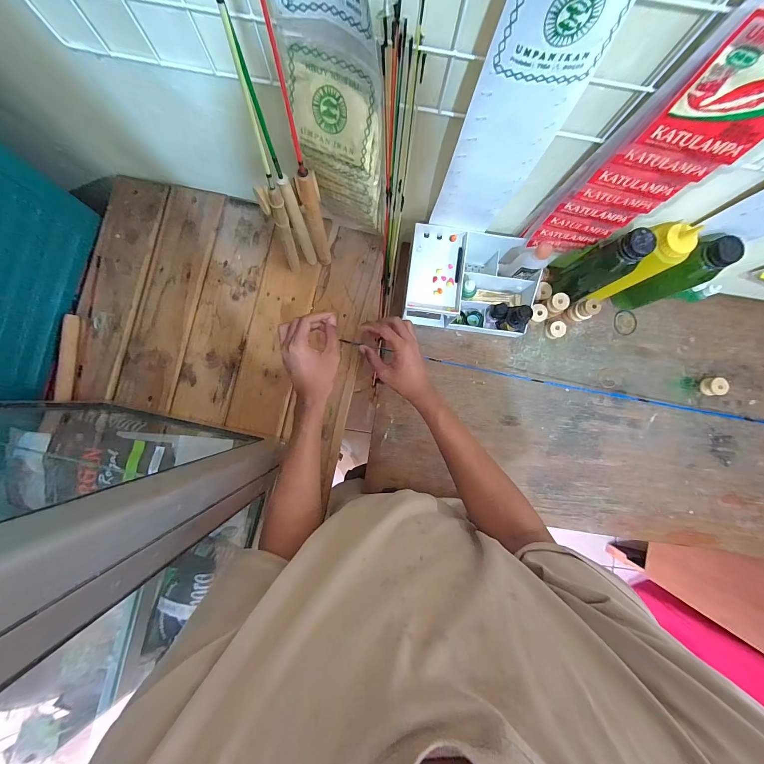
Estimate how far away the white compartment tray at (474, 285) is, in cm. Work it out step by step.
Endpoints: (407, 272), (537, 292)
Physical size ≈ 23.6 cm
Size in the image = √((537 − 407)² + (292 − 272)²) = 132 px
Focal length ≈ 320 px
Depth = focal length × physical size / size in the image = 320 × 23.6 / 132 = 57.2 cm
